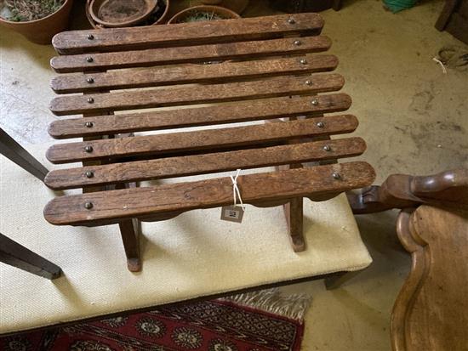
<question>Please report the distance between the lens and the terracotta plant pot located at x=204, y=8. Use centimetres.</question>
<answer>137.0 cm</answer>
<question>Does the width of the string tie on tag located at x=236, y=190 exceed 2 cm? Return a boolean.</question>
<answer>false</answer>
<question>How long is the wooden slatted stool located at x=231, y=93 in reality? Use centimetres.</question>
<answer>44.4 cm</answer>
